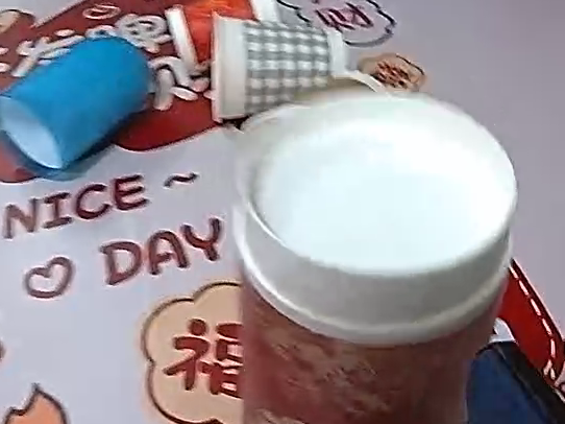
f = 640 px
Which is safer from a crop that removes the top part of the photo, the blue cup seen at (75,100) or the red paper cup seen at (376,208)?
The red paper cup.
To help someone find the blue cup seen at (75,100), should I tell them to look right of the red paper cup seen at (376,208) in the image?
No.
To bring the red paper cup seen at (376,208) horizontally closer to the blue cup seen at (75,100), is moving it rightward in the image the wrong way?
Yes.
